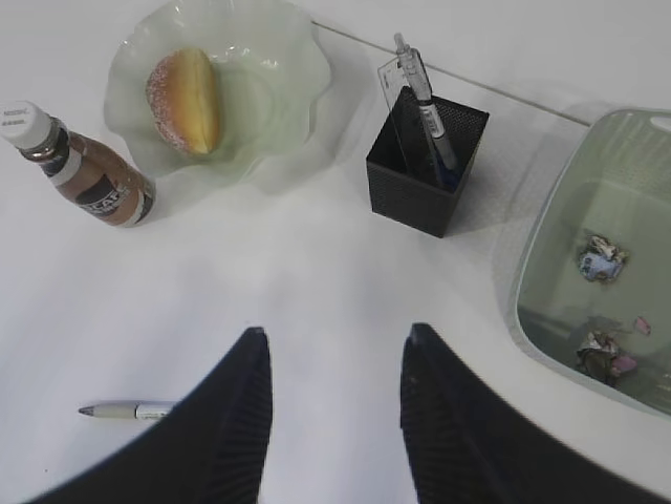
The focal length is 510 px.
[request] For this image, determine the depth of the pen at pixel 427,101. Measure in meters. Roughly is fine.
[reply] 0.39 meters
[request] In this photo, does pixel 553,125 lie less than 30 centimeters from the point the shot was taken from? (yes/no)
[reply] no
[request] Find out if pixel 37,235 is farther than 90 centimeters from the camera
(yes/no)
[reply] no
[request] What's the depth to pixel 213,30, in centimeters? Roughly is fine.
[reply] 55 centimeters
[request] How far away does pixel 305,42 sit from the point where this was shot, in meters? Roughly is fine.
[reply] 0.50 meters
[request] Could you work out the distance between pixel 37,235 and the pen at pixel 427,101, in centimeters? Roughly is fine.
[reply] 41 centimeters
